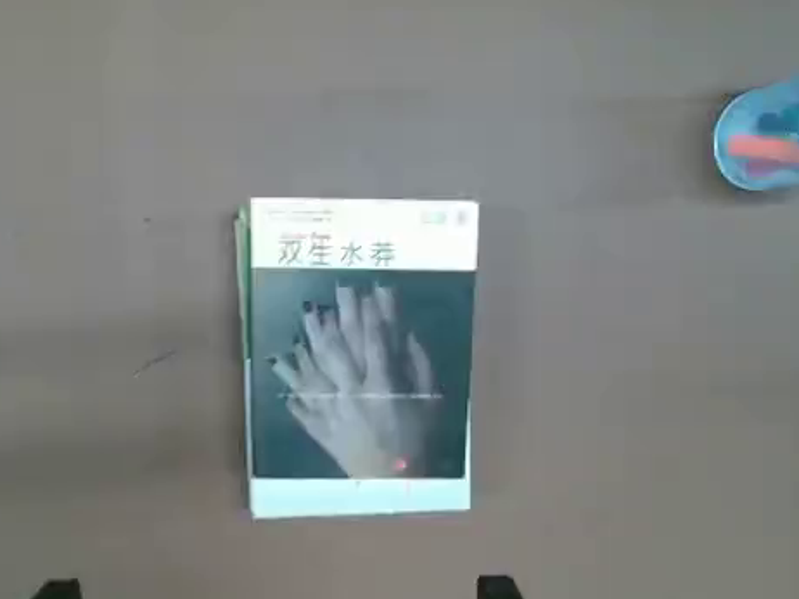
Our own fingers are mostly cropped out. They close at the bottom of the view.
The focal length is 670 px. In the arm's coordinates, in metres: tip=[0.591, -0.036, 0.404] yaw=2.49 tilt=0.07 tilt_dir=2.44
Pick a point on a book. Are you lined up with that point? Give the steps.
Book: at (358, 360)
Where the gripper would land: (278, 363)
Offset right in the image ~ 0.061 m
Offset up in the image ~ 0.001 m
Image right, in the arm's axes = (cos(yaw), sin(yaw)) = (cos(2.49), sin(2.49)) = (-0.795, 0.606)
Image up, in the arm's axes = (-sin(yaw), cos(yaw)) = (-0.606, -0.795)
Move = offset right * image right + offset up * image up = 0.061 * (-0.795, 0.606) + 0.001 * (-0.606, -0.795) = (-0.049, 0.036) m
Goal = tip + move = (0.591, -0.036) + (-0.049, 0.036) = (0.542, 0.000) m
Length of the move = sqrt((-0.049)**2 + 0.036**2) = 0.061 m
Lined up (within 0.02 m)? 0.061 >= 0.02, so no
